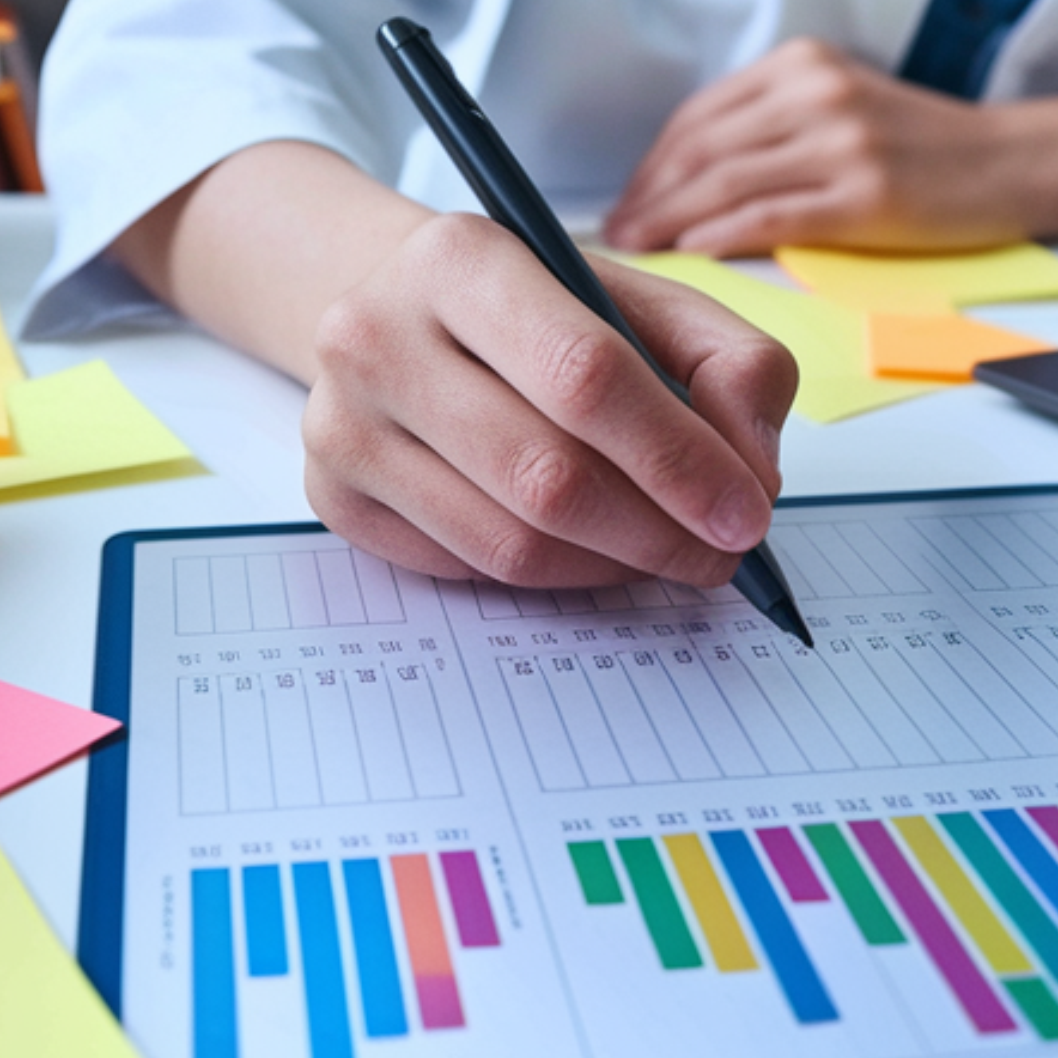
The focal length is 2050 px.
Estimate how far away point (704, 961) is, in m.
0.248
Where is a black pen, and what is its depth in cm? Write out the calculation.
Pixel: (546, 247)
Endpoints: (393, 20), (810, 640)
Size in the image = sqrt((810 - 393)**2 + (640 - 20)**2) = 747 px
Real size ~ 12.9 cm
Distance from the camera = focal length * real size / size in the image = 2050 * 12.9 / 747 = 35.4 cm
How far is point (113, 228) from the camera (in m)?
0.473
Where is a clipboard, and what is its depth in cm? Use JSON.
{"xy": [798, 891], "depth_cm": 26.0}
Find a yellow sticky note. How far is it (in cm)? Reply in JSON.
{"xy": [937, 278], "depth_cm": 53.2}
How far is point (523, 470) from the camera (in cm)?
32.0
